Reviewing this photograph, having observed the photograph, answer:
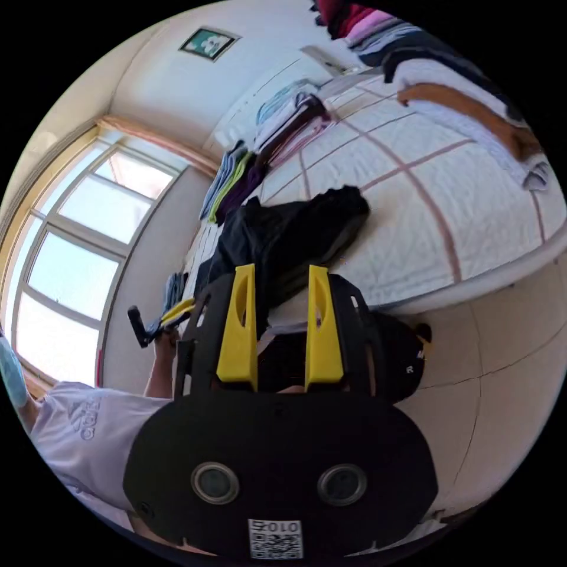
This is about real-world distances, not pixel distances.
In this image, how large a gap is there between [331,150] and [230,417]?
47.4cm

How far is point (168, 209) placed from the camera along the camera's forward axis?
130.2cm

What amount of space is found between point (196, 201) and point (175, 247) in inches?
24.30

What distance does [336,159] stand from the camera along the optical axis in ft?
0.91

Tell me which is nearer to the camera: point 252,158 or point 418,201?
point 418,201

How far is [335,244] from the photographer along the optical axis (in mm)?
210

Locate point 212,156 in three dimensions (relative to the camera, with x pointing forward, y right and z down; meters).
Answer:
(1.598, -0.894, -1.669)

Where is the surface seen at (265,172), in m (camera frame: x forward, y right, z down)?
(0.549, -0.067, -0.450)

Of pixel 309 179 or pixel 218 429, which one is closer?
pixel 218 429

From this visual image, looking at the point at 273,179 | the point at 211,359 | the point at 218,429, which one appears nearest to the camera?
the point at 218,429

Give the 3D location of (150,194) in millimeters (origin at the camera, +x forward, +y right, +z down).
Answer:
(1336, -1494, -1068)

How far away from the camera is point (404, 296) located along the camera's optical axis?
0.18 meters

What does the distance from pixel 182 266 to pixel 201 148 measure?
5.301 ft

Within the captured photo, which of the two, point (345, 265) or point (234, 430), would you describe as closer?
point (234, 430)

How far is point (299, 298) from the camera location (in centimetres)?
26.2

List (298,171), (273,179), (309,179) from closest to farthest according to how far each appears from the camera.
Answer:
(309,179) → (298,171) → (273,179)

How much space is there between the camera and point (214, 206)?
64.5 cm

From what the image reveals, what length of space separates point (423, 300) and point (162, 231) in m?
1.76

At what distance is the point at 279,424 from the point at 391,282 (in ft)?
0.67

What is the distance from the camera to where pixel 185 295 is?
84.2 centimetres

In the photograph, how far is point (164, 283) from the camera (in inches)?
46.94

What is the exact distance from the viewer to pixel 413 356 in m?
0.18

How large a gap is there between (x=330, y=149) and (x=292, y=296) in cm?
36.3
